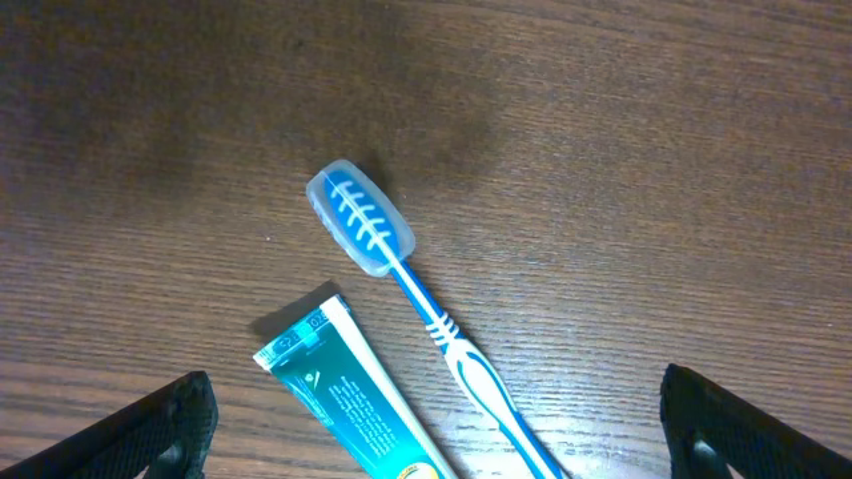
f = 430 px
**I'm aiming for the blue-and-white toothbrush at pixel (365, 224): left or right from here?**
left

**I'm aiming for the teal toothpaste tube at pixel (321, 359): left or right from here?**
left

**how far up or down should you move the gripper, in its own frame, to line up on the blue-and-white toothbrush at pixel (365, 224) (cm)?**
2.2 centimeters up

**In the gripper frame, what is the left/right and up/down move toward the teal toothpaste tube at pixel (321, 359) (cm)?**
3.4 centimeters left; 2.6 centimeters down

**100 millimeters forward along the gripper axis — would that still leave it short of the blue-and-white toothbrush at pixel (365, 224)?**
no

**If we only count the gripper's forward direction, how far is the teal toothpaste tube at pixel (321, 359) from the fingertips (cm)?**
4.3 centimeters

